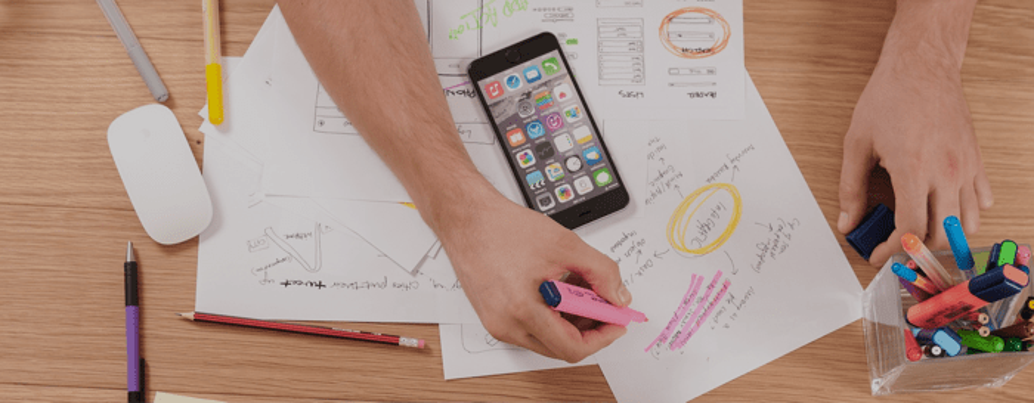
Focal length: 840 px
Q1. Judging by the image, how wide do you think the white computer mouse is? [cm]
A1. 5.7

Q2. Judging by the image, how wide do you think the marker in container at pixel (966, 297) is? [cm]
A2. 1.8

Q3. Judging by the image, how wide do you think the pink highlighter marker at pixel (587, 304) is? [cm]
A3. 1.9

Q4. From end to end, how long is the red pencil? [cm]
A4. 18.9

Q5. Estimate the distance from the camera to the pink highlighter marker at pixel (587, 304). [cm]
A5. 59.0

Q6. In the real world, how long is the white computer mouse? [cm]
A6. 11.1

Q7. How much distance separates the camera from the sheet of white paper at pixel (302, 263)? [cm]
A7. 67.1

